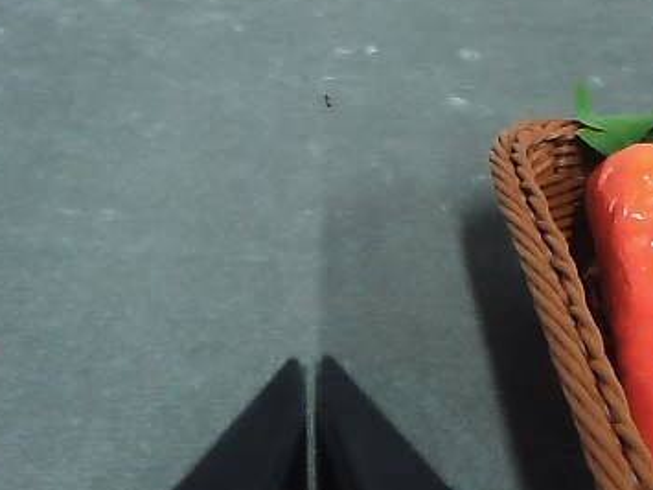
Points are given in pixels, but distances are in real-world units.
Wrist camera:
Input: How far apart, point to point, are the spot at pixel <455, 343> and the spot at pixel <214, 39>? No need to be exact.
Output: They're about 307 mm apart.
Input: From this vantage point, how far off is the spot at pixel <613, 297>? No need to be exact.
Output: Maybe 287 mm.
Input: the spot at pixel <574, 277> or the spot at pixel <420, 175> nearer to camera
Output: That would be the spot at pixel <574, 277>.
Input: what is distance of the spot at pixel <212, 128> to the camera
No need to be exact.
Output: Around 446 mm.
Input: i need the depth for the spot at pixel <455, 343>
No need to be exact.
Output: 324 mm from the camera.
Input: Is the distance from the camera to the spot at pixel <210, 231> smaller than the distance from the camera to the spot at pixel <214, 39>? Reply YES or NO.
Output: YES
